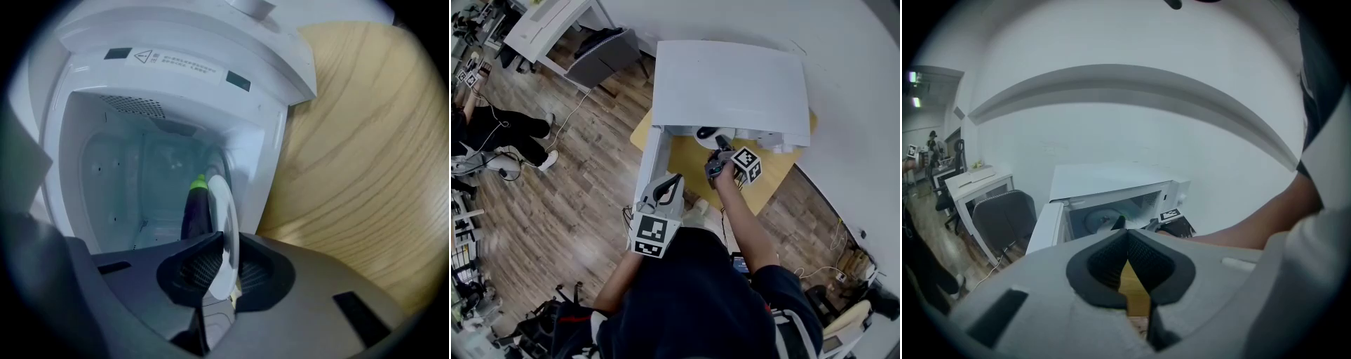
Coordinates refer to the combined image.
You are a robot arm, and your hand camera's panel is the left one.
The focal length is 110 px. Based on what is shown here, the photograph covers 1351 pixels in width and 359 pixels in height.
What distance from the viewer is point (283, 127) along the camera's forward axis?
0.337 feet

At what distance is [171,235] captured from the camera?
0.289 m

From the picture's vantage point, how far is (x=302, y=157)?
4.03 inches

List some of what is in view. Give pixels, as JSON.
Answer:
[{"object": "microwave", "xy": [169, 83]}, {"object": "white plate", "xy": [224, 211]}, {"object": "eggplant", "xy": [196, 212]}]

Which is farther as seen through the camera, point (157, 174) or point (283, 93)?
point (157, 174)

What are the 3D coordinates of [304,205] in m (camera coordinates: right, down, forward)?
(0.084, 0.028, 0.096)

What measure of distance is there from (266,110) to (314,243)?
0.141 m

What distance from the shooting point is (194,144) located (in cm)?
27.0

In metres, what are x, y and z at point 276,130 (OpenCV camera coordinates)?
(0.054, -0.052, 0.100)

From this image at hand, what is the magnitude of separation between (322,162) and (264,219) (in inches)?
4.09

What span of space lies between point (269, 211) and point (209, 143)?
179 millimetres

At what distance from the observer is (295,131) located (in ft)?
0.358

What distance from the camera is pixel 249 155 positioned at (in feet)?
0.384

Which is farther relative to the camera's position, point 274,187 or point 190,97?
point 274,187

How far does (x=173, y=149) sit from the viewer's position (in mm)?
270

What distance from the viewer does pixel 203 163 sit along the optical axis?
0.277 m

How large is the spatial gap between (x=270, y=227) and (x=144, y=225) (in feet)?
1.145

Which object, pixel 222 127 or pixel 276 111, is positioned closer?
pixel 276 111
